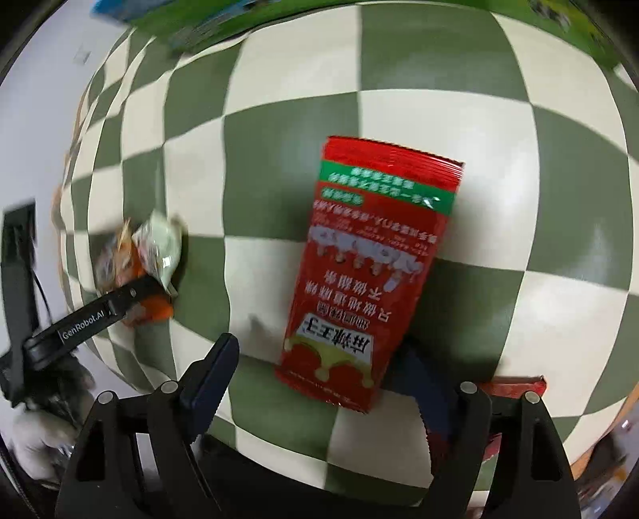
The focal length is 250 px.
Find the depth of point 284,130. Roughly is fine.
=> It's about 120 millimetres away.
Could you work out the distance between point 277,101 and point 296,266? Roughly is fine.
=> Somewhere around 97 millimetres.
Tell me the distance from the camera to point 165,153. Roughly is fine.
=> 161 millimetres or so.
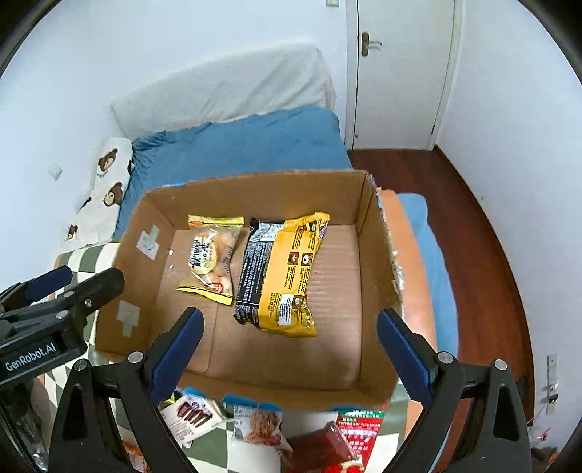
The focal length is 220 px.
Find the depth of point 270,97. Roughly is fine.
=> It's about 1193 millimetres away.
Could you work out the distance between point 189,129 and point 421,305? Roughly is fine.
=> Somewhere around 1552 millimetres.
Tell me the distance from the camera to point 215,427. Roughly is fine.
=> 200 millimetres or so.
